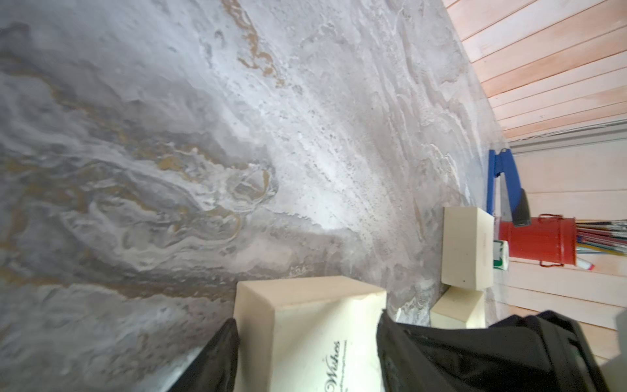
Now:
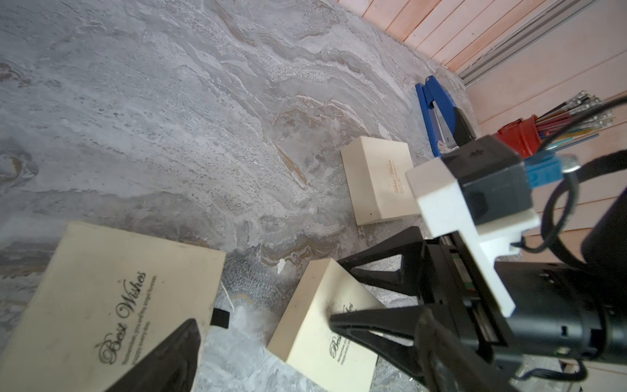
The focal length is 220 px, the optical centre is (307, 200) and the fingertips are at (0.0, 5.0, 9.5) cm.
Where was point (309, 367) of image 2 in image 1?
out of view
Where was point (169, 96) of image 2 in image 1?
[364, 124]
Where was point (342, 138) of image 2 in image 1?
[446, 194]
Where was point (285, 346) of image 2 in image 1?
out of view
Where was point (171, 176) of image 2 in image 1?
[354, 213]
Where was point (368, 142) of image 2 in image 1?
[479, 213]
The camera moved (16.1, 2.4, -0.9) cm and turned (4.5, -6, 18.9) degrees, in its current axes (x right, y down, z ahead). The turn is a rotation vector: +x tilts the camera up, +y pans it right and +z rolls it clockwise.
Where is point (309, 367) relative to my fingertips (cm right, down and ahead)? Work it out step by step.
In image 1: out of view, so can't triangulate
Depth ≈ 15.2 cm
Right of the camera ≈ 0.1 cm
Down from the camera ≈ 10.9 cm
Offset = (right, down, depth) - fingertips = (0.1, 10.9, 15.2) - (0.0, 5.0, 9.5) = (0.1, 5.9, 5.7) cm
Between the fingers? no
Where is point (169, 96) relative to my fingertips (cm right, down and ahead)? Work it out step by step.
In image 1: (364, 124)
Lens distortion: small
Without the rotation = (364, 124) rotated by (-4.5, 6, -18.9) degrees = (362, 123)
Disparity in x = 362 - 169 = 193 px
Pixels from centre = 362 - 307 = 55 px
Depth = (focal length * move right - pixels from centre * move ahead) / disparity = (220 * 16.1 - 55 * (-0.9)) / 193 = (3542 - (-49.5)) / 193 = 3591.5 / 193 = 18.6 cm
Right of the camera ≈ -11.7 cm
Down from the camera ≈ -8.2 cm
Offset = (right, down, depth) - fingertips = (-11.7, -8.2, 18.6) - (0.0, 5.0, 9.5) = (-11.7, -13.2, 9.1) cm
Between the fingers? no
